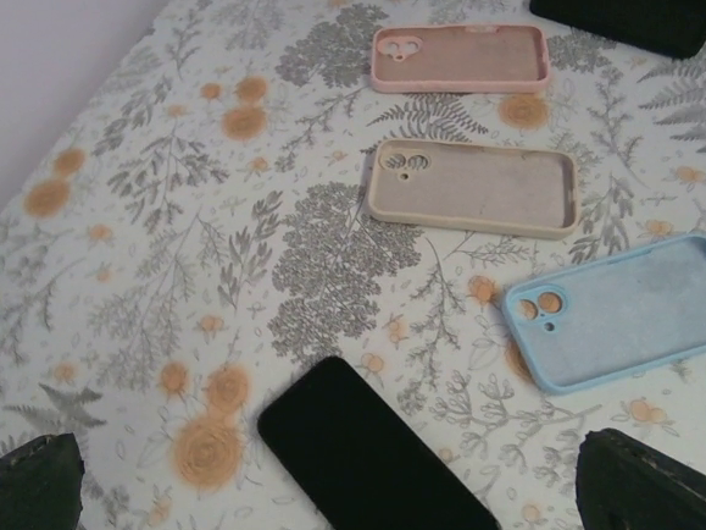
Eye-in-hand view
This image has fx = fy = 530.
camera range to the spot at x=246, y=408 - 33.9 cm
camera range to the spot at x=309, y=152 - 44.3 cm
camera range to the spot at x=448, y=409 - 33.4 cm
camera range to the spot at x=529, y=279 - 37.6 cm
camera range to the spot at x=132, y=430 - 33.4 cm
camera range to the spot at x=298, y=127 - 45.7 cm
